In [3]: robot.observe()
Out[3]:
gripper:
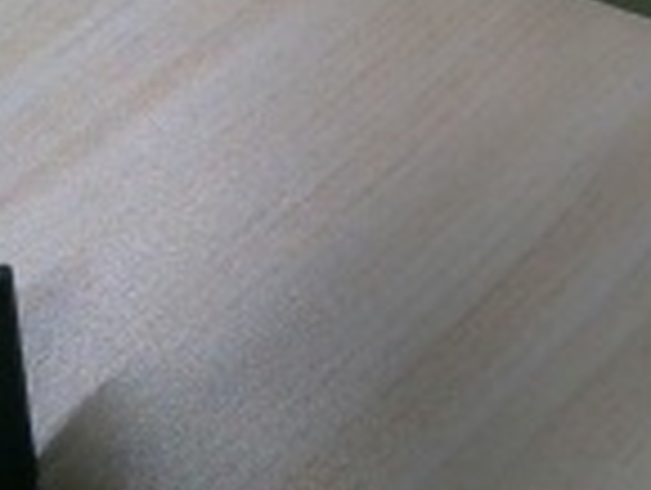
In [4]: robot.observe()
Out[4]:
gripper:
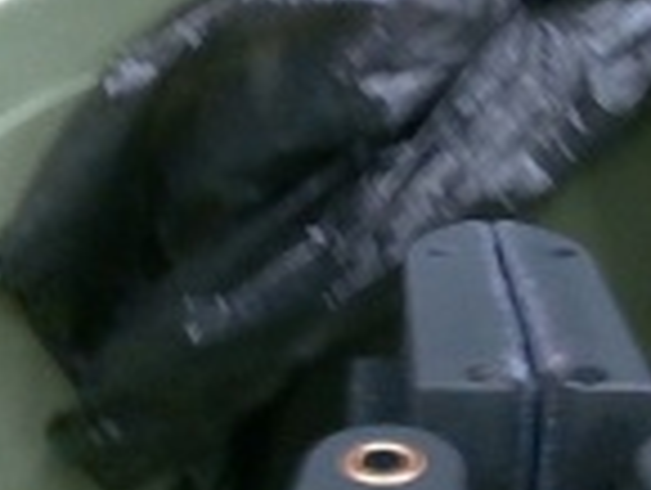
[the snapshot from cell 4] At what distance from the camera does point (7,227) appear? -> Roughly 24.5 centimetres from the viewpoint.
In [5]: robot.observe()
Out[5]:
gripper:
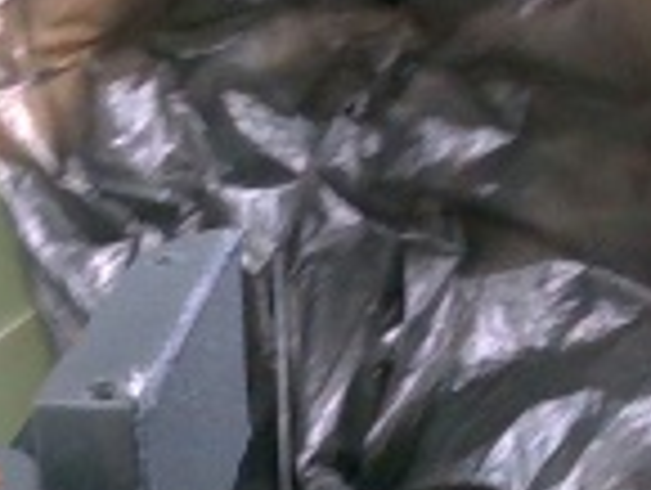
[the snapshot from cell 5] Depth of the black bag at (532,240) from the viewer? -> Approximately 17.3 centimetres.
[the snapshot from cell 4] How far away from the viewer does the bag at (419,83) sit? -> It's 19.8 centimetres away.
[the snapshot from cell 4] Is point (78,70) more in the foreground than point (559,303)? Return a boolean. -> False
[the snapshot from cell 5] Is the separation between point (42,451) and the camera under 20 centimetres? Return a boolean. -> True
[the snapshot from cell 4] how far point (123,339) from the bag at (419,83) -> 9.1 centimetres
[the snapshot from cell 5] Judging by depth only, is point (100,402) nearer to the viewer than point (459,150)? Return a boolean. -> True
